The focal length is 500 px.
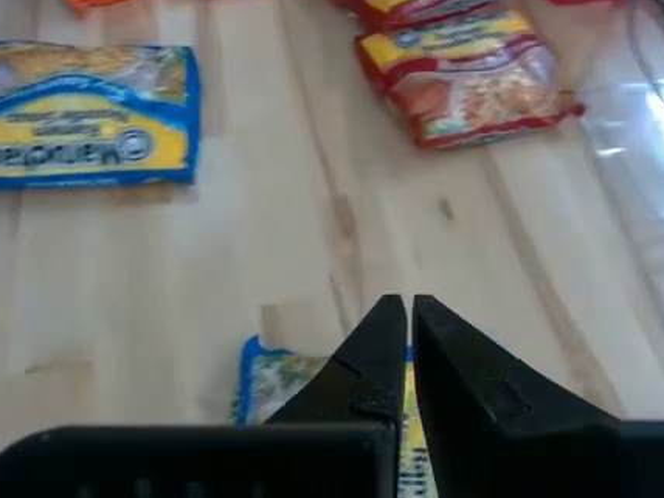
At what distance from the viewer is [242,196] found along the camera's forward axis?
1.067 feet

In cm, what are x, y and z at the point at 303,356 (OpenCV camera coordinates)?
(-1.4, 5.4, 26.2)

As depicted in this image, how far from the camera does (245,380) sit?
25.4 cm

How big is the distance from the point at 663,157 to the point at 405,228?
208 millimetres

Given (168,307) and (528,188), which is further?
(528,188)

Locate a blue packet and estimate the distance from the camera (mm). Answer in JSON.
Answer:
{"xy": [264, 382], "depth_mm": 250}

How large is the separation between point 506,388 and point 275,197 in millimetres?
272

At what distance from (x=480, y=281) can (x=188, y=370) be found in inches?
6.79

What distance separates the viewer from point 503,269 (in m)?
0.31

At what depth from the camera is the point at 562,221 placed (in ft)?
1.06

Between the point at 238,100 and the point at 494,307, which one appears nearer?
the point at 494,307

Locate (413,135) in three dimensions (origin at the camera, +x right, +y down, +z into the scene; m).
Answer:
(0.055, -0.076, 0.334)

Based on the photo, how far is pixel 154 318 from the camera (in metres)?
0.28

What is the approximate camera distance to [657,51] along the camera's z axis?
408 millimetres

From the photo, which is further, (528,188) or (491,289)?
(528,188)

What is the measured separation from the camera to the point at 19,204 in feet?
1.04

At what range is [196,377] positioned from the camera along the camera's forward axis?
0.888 feet

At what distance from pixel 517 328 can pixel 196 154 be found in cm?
22.7
